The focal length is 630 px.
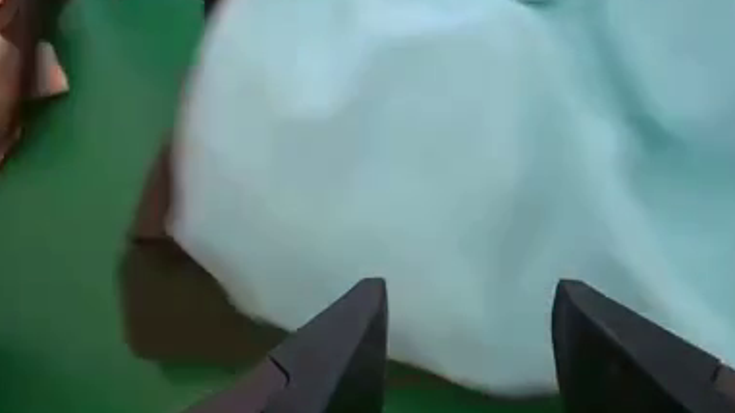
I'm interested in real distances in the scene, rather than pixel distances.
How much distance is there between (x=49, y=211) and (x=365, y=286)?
0.310 metres

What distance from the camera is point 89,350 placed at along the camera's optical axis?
0.303 meters

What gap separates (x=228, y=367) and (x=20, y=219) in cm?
16.3

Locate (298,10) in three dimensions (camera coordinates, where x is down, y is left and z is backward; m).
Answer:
(-0.067, 0.023, -0.214)

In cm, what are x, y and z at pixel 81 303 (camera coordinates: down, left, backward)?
(4.9, 14.2, -31.7)

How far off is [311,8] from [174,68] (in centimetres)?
21.5

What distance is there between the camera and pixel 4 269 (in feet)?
1.112

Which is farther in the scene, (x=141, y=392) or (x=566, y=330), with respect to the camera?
(x=141, y=392)

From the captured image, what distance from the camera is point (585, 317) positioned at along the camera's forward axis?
0.287ft

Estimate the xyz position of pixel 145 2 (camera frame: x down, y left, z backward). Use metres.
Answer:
(-0.143, 0.155, -0.444)

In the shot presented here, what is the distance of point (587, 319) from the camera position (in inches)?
3.42

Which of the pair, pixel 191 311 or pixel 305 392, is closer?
pixel 305 392

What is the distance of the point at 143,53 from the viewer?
41.5 cm

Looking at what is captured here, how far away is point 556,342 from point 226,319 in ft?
0.707

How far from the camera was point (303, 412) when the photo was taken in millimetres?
62

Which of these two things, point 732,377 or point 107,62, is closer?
point 732,377

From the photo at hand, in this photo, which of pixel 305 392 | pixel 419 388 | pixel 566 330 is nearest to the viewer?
pixel 305 392

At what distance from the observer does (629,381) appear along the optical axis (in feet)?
0.240

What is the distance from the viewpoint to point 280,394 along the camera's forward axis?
0.217 feet

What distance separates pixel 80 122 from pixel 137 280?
0.133 metres

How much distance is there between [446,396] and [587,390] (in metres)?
0.178

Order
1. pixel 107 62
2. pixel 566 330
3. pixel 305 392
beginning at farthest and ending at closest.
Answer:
pixel 107 62, pixel 566 330, pixel 305 392

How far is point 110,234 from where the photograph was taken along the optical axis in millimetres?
338
